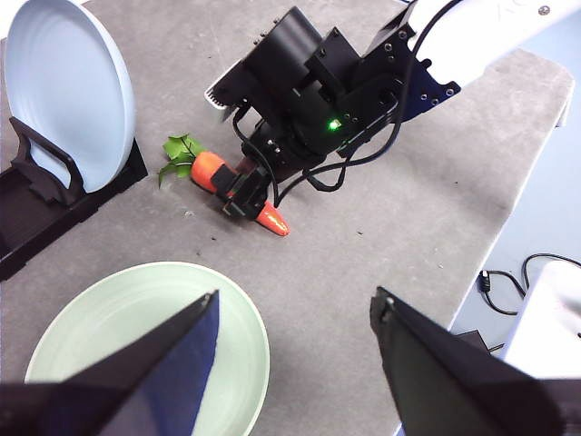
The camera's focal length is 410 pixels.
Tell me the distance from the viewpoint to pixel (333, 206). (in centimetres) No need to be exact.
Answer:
The camera is 49 centimetres from pixel (333, 206).
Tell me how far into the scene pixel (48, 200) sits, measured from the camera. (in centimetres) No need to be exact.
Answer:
It's about 45 centimetres away.
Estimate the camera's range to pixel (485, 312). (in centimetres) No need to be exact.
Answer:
I'd estimate 123 centimetres.
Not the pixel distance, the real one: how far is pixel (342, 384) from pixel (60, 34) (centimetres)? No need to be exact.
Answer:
Around 45 centimetres.
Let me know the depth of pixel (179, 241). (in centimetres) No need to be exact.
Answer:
45 centimetres, roughly.
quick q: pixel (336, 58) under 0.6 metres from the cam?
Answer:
yes
